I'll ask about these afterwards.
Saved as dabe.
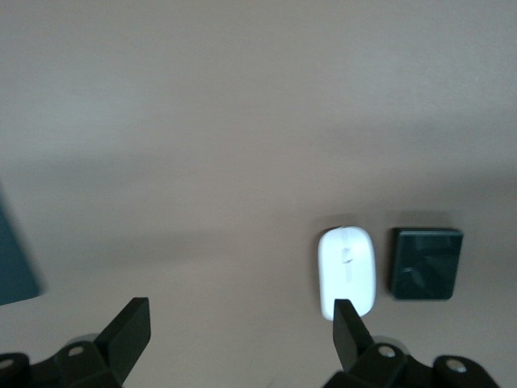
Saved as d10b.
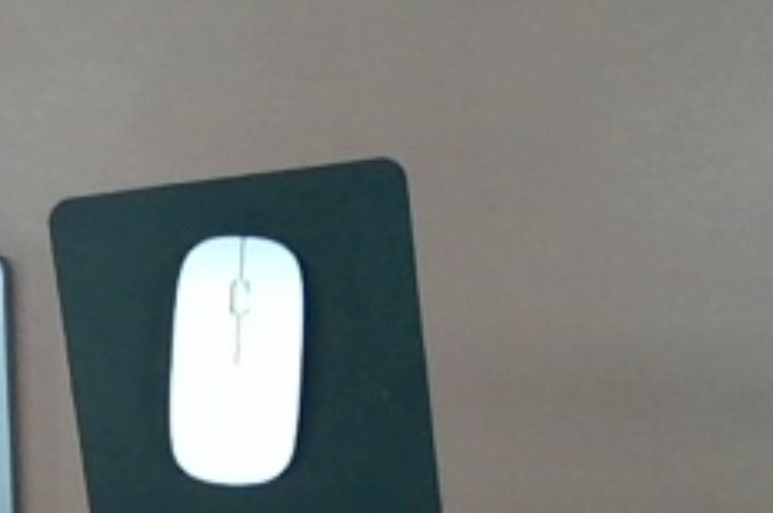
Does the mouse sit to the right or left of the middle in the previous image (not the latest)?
right

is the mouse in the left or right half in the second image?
left

